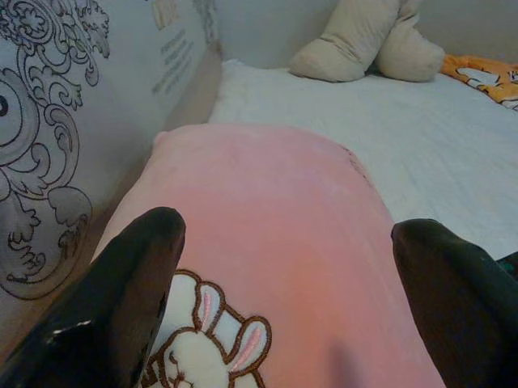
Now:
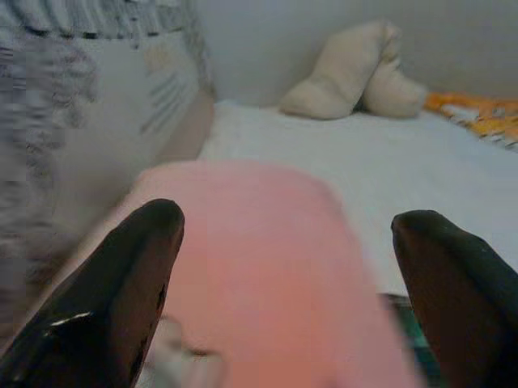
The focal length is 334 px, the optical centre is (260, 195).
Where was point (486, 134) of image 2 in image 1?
[505, 100]
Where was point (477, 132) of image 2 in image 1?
[495, 98]
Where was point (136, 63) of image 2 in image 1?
[147, 16]
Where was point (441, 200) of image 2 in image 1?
[458, 168]
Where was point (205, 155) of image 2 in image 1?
[215, 118]
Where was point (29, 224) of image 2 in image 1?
[55, 188]
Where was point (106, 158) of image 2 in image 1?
[123, 120]
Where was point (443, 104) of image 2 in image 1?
[459, 68]
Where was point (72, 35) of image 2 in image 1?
out of view
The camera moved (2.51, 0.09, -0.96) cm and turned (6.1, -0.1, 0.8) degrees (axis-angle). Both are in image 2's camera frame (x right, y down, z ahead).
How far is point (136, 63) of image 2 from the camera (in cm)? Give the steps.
In image 1: (147, 16)
Lens distortion: small
Corrected for the turn = (147, 16) rotated by (-6.1, 0.1, -0.8) degrees = (151, 61)
Shift in x = 151 − 136 = 15 px
Pixels from centre = 151 − 260 = -109 px
Depth = (focal length × move right − pixels from centre × move ahead) / shift = (334 × 2.51 − (-109) × (-0.96)) / 15 = (838.34 − 104.64) / 15 = 733.7 / 15 = 48.9 cm
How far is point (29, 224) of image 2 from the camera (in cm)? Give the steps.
In image 1: (55, 188)
Lens distortion: small
Corrected for the turn = (55, 188) rotated by (-6.1, 0.1, -0.8) degrees = (55, 226)
Shift in x = 55 − 29 = 26 px
Pixels from centre = 55 − 260 = -205 px
Depth = (focal length × move right − pixels from centre × move ahead) / shift = (334 × 2.51 − (-205) × (-0.96)) / 26 = (838.34 − 196.8) / 26 = 641.54 / 26 = 24.7 cm
